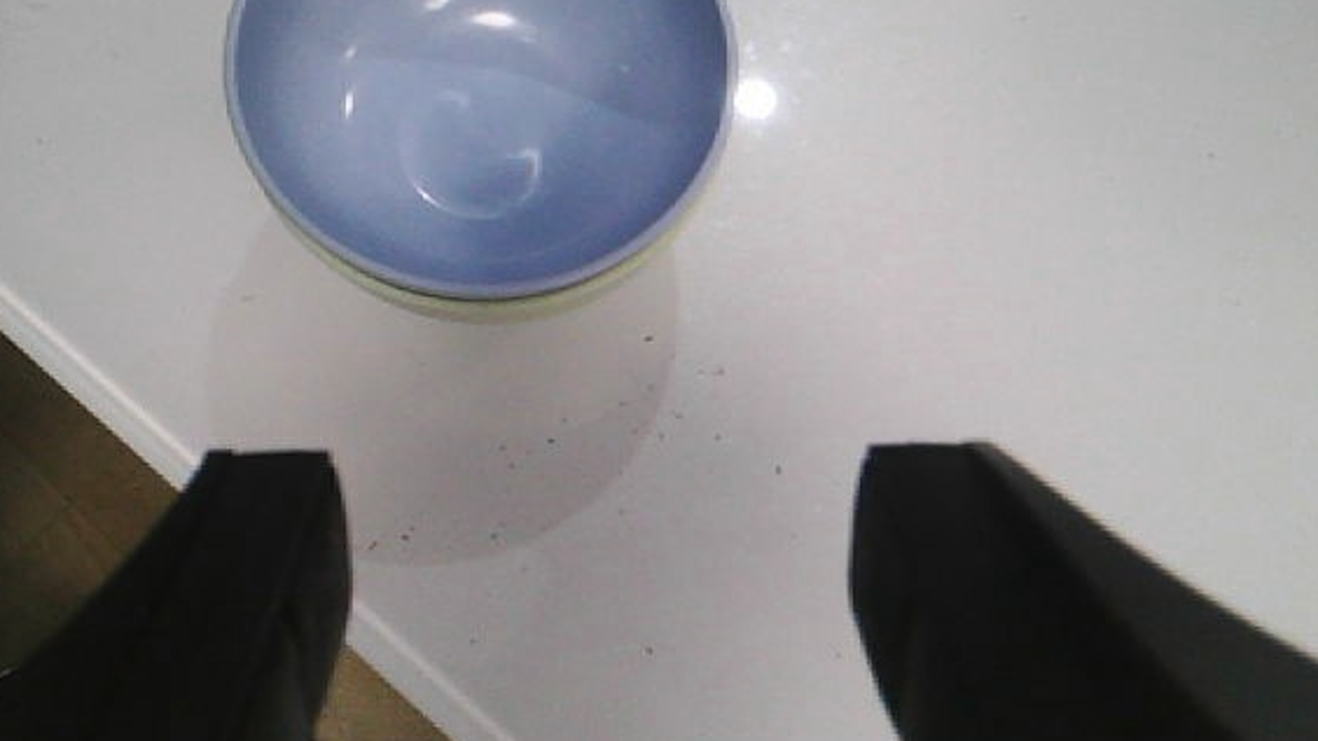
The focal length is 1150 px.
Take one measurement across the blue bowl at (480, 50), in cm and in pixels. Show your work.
Physical size ≈ 13.4 cm
Opposite edges: (227, 72), (732, 72)
Size in the image = 732 - 227 = 505 px
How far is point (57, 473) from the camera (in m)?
1.084
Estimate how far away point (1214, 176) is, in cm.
37.7
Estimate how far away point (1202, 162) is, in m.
0.379
